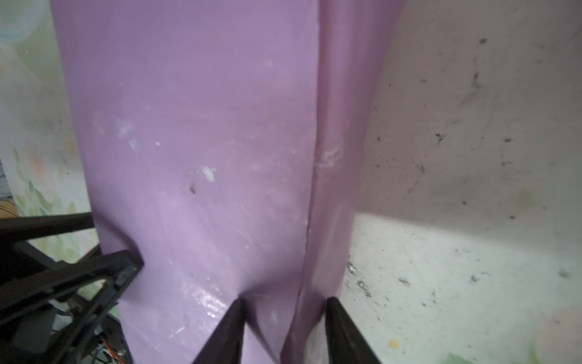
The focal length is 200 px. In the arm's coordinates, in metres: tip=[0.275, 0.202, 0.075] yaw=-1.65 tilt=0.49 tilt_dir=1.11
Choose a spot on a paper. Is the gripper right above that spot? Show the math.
Paper: pixel (205, 126)
Where the gripper would land: (283, 309)
Offset right in the image: about -0.025 m
Offset up in the image: about 0.075 m
Image right, in the arm's axes = (cos(yaw), sin(yaw)) = (cos(-1.65), sin(-1.65)) = (-0.079, -0.997)
Image up, in the arm's axes = (-sin(yaw), cos(yaw)) = (0.997, -0.079)
Move = offset right * image right + offset up * image up = -0.025 * (-0.079, -0.997) + 0.075 * (0.997, -0.079) = (0.077, 0.019) m
New position = tip + move = (0.275, 0.202) + (0.077, 0.019) = (0.352, 0.221) m
Distance to move = sqrt(0.077^2 + 0.019^2) = 0.079 m
Lined up (within 0.02 m)? 0.079 >= 0.02, so no
